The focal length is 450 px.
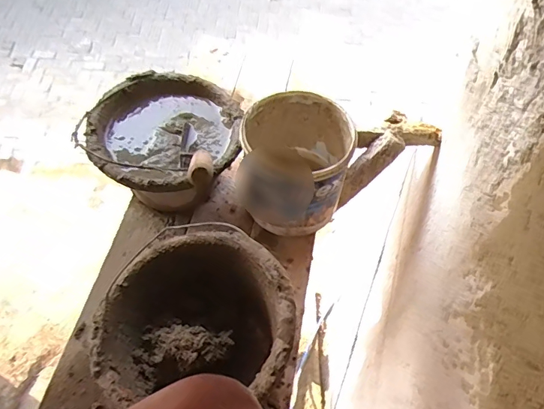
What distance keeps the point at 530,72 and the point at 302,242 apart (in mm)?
454

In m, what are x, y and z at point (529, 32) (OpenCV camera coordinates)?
(0.413, -0.276, 0.710)

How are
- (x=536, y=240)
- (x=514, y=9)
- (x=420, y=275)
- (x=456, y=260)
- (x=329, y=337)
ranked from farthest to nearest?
(x=329, y=337), (x=420, y=275), (x=456, y=260), (x=514, y=9), (x=536, y=240)

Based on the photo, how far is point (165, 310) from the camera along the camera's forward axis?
0.657m

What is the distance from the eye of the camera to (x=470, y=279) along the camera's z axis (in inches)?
31.06

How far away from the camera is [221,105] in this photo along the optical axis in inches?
31.06

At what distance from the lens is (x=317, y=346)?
261.2 centimetres

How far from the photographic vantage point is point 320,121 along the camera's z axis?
792 mm

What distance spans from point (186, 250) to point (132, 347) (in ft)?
0.483

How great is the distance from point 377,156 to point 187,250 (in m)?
0.565

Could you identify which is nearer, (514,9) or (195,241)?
(195,241)

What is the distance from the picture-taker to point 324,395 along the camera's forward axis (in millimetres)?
2459

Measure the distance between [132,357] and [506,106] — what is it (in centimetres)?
70.1

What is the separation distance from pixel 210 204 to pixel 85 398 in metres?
0.373

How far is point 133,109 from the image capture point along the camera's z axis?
31.67 inches

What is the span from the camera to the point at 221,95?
782 mm

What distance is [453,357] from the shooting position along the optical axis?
0.816 metres

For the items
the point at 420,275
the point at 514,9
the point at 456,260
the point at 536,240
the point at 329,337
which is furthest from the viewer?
the point at 329,337

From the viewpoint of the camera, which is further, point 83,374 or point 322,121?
point 322,121

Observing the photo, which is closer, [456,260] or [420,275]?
[456,260]

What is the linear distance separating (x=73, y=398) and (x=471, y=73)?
91.9 cm

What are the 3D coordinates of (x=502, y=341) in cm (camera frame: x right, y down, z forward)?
(34.0, 20.3, 65.4)

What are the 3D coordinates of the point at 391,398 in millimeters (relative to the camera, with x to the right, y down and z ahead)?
(328, 534, 1219)
